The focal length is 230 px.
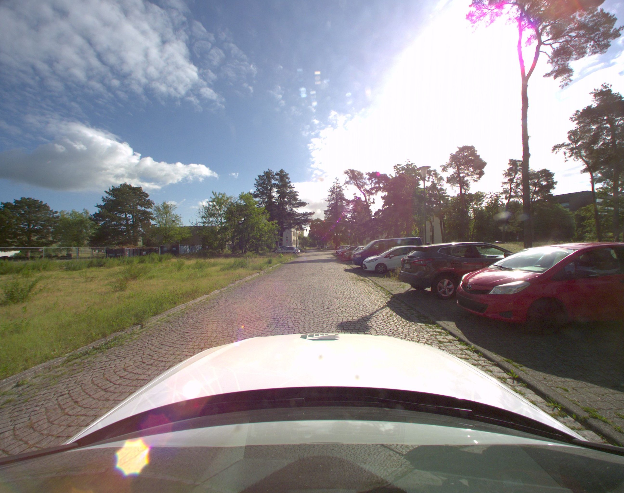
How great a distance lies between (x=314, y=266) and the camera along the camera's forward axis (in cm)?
1760

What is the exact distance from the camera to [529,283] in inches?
159

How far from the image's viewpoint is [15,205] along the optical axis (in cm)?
6295

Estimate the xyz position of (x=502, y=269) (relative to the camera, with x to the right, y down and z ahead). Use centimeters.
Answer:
(386, 49, 483)

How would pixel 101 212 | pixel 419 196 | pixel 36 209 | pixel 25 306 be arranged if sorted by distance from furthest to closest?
pixel 36 209, pixel 101 212, pixel 419 196, pixel 25 306

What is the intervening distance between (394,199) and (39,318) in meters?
38.9

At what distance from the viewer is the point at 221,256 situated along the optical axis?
32.3 meters

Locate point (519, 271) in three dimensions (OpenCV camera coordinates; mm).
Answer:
(3832, 484, 4408)

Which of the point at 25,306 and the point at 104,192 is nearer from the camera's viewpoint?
the point at 25,306

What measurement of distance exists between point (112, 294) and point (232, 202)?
29.8 m

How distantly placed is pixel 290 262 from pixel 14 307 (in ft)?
56.6

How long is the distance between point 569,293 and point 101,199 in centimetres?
7604

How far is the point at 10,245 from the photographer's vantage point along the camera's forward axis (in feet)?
198

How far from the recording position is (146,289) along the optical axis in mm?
9096

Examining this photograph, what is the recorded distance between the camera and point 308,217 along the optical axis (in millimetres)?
59102

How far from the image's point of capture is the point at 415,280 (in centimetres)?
681

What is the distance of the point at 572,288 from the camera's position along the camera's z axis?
154 inches

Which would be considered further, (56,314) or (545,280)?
(56,314)

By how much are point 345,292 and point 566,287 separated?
16.2 ft

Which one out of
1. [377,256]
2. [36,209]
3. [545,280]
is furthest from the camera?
[36,209]

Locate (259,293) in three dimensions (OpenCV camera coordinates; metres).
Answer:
(-1.93, 1.60, 7.90)

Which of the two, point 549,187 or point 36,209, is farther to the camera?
point 36,209

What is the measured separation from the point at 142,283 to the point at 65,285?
3.46 meters
